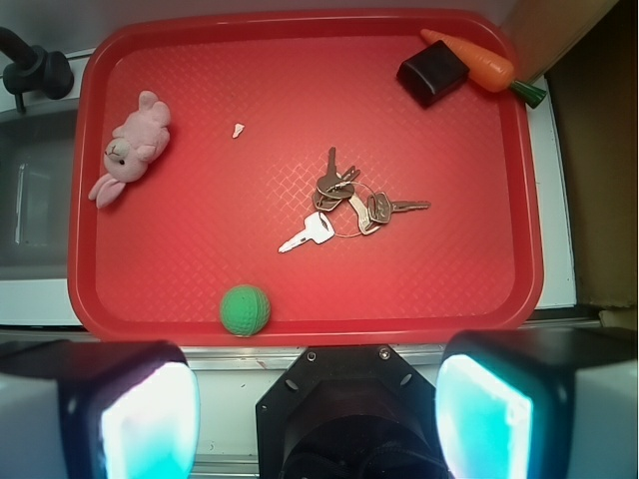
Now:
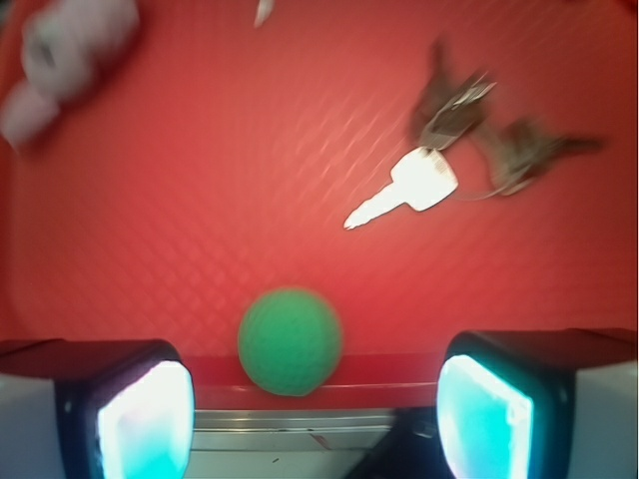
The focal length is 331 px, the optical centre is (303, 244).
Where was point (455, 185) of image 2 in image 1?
[331, 231]
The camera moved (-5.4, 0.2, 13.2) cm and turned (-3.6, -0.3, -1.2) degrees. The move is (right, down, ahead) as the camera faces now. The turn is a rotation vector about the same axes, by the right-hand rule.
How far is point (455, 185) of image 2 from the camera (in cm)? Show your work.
Same point in image 1: (331, 231)
Lens distortion: small
With the camera's turn undone = (331, 231) rotated by (3.6, 0.3, 1.2) degrees = (333, 211)
Shift in x = 333 - 455 = -122 px
Pixels from centre = 333 - 303 = 30 px
Depth = (focal length * move right - pixels from centre * move ahead) / shift = (331 * (-5.4) - 30 * 13.2) / (-122) = (-1787.4 - 396) / (-122) = -2183.4 / (-122) = 17.9 cm
